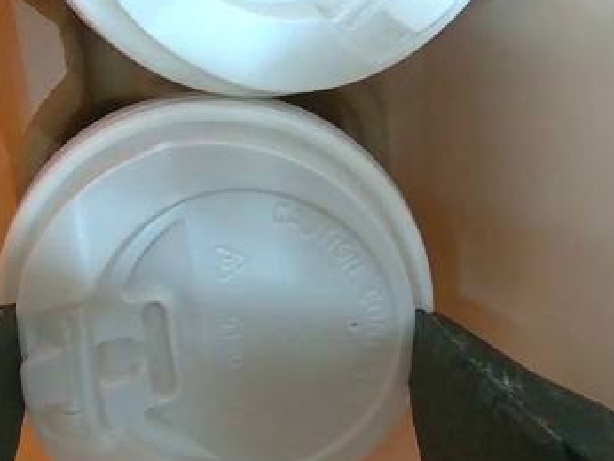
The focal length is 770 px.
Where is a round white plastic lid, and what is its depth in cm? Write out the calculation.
Position in the image: (215, 281)
Opposite edges: (26, 358), (423, 248)
Span in the image = sqrt((423 - 26)^2 + (358 - 248)^2) = 412 px
True span ≈ 7.6 cm
Depth = focal length * true span / span in the image = 770 * 7.6 / 412 = 14.2 cm
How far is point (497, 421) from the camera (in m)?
0.098
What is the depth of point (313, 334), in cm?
14.5
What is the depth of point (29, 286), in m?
0.137
